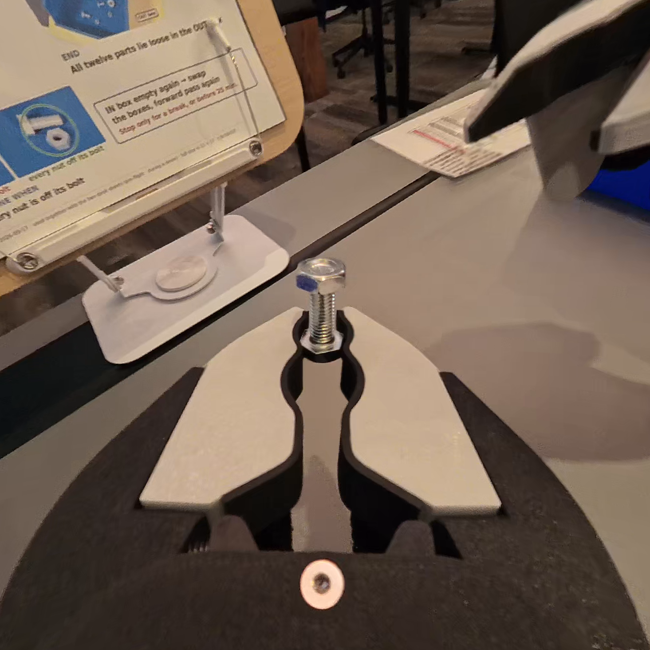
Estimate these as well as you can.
- From the camera's point of view, is the point at (551, 421) or the point at (362, 322) farther away? Reply in plain English.
- Of the pair the point at (362, 322) and the point at (551, 421), the one farther out is the point at (551, 421).
- From the camera's point of view, is the point at (320, 115) or the point at (384, 482) farther away? Reply in plain English.
- Of the pair the point at (384, 482) and the point at (320, 115), the one farther out is the point at (320, 115).
- From the camera's point of view, is the point at (494, 399) or the point at (237, 218) farther away? Reply in plain English.
- Of the pair the point at (237, 218) and the point at (494, 399), the one farther out is the point at (237, 218).
- Does the point at (589, 338) fall at a range of less than 0.5 meters from the camera?
- yes
